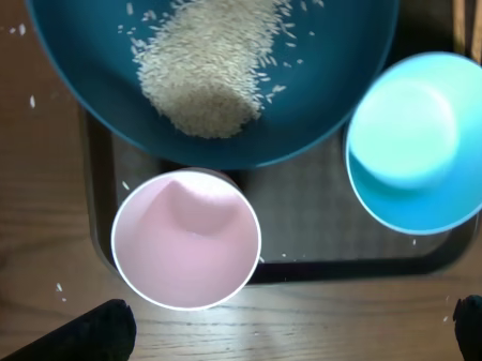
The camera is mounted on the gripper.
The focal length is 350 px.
Would a small pan to the right move the black tray at [328, 242] closer to the edge of the picture?
[1] yes [2] no
Answer: 2
Seen from the camera, to align the gripper with the pink cup, should I move the gripper right or left?
[1] right [2] left
Answer: 2
